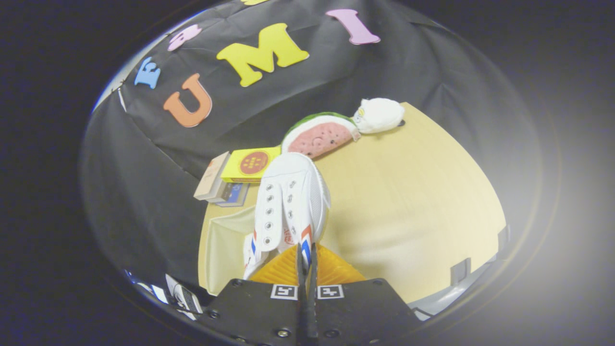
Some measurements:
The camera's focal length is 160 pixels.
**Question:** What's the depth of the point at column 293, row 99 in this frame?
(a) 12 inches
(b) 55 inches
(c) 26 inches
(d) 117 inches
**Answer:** (c)

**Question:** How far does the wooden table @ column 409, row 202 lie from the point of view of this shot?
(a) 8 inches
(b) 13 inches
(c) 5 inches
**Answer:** (b)

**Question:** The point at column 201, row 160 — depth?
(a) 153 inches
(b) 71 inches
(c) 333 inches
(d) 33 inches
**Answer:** (d)

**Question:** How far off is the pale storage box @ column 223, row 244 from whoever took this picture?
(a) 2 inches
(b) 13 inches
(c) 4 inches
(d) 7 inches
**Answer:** (b)

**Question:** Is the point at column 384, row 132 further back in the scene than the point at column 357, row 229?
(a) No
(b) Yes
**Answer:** (b)

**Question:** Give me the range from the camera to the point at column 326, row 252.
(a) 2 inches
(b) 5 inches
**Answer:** (b)

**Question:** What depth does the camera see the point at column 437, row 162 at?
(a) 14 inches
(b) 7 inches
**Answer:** (a)

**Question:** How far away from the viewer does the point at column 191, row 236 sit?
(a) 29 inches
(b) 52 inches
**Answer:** (a)

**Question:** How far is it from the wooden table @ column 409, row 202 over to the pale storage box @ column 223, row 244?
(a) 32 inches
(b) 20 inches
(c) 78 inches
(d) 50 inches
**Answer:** (b)

